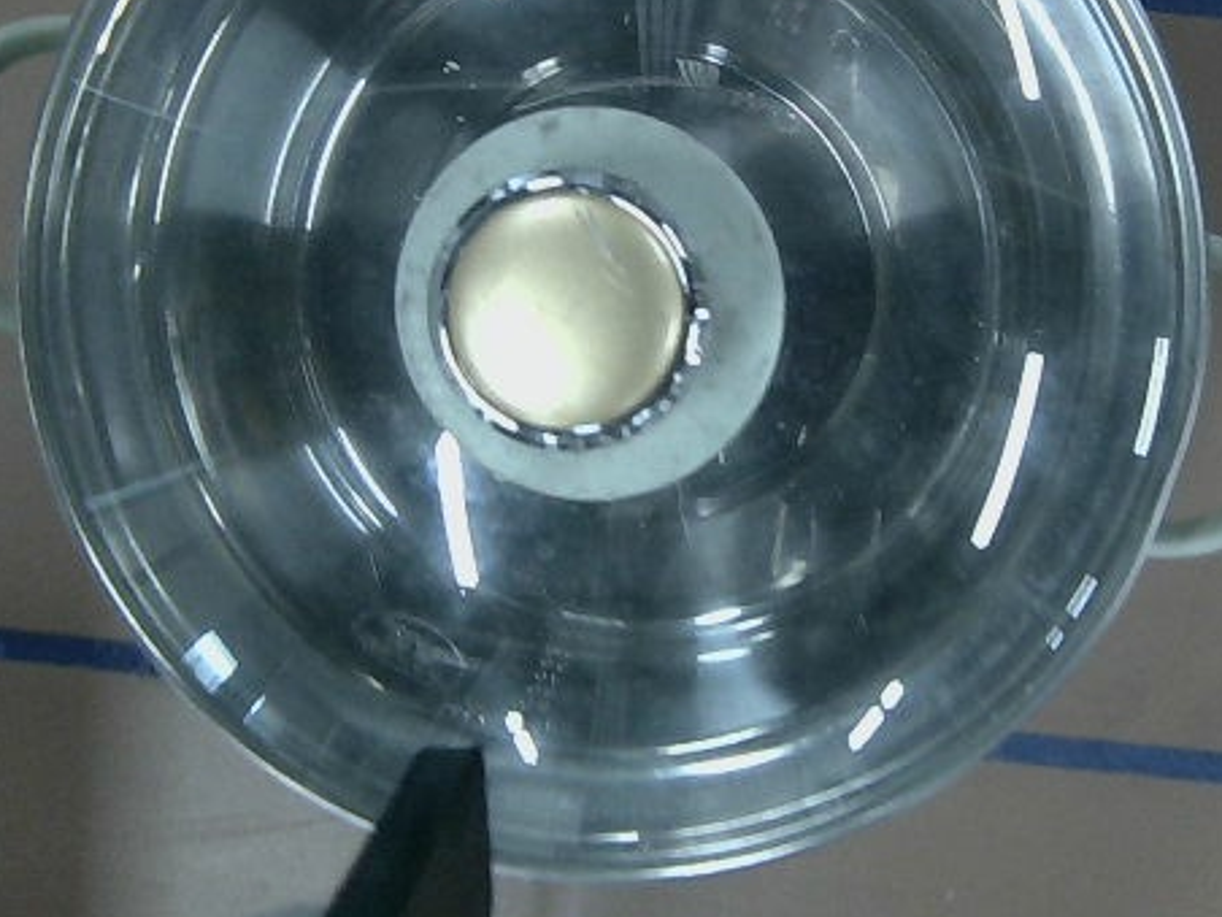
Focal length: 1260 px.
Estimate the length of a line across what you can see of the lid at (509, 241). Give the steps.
Actual size ≈ 23.9 cm
Endpoints: (56, 87), (1175, 467)
Size in the image = √((1175 - 56)² + (467 - 87)²) = 1182 px
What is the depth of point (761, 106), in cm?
32.5
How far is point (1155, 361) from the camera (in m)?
0.259
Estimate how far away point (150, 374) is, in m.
0.268
